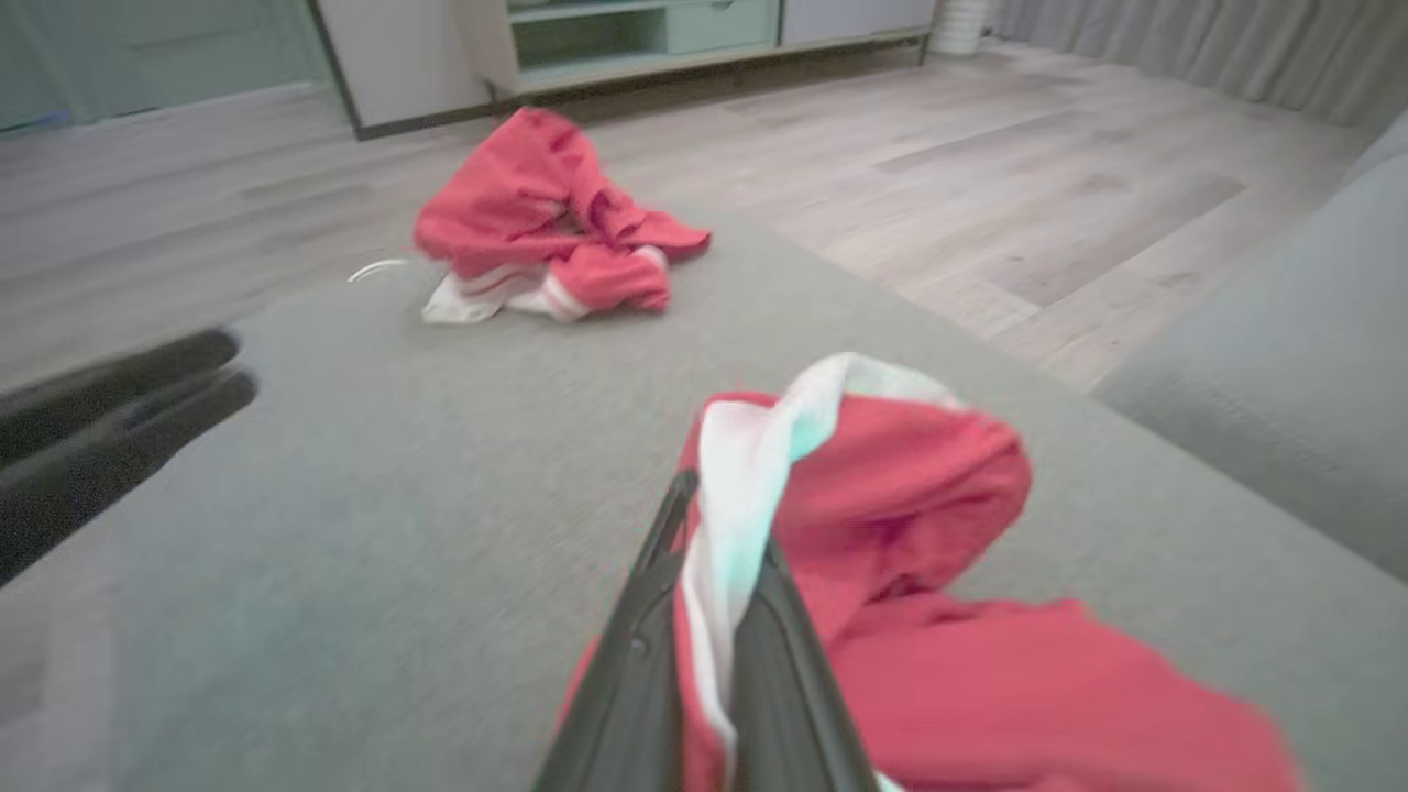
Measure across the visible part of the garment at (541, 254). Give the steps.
Actual size ≈ 12.8 cm
Endpoints: (450, 182), (608, 308)
Size in the image = sqrt((608 - 450)^2 + (308 - 182)^2) = 202 px
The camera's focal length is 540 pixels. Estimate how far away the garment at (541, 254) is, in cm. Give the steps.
Distance = focal length * actual size / size in the image = 540 * 12.8 / 202 = 34.2 cm
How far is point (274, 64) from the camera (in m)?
2.18
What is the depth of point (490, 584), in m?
0.22
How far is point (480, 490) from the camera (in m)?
0.26
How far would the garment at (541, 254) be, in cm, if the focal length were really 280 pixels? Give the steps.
Distance = focal length * actual size / size in the image = 280 * 12.8 / 202 = 17.7 cm
